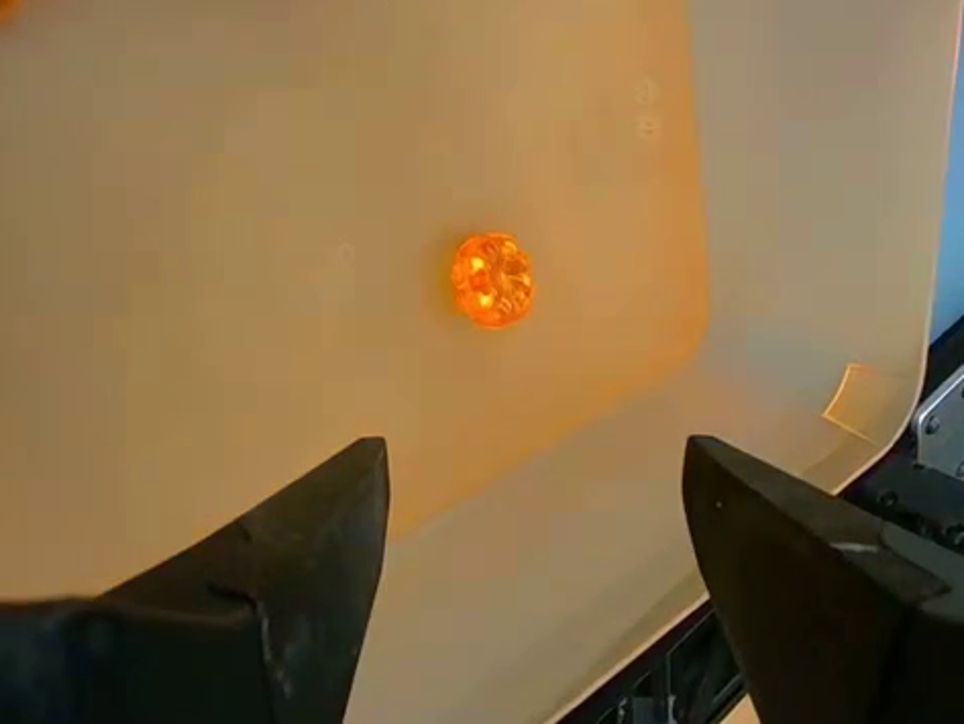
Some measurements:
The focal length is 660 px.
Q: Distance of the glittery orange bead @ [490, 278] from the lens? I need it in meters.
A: 0.170 meters
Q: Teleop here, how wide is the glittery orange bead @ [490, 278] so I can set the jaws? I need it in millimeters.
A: 22 millimeters
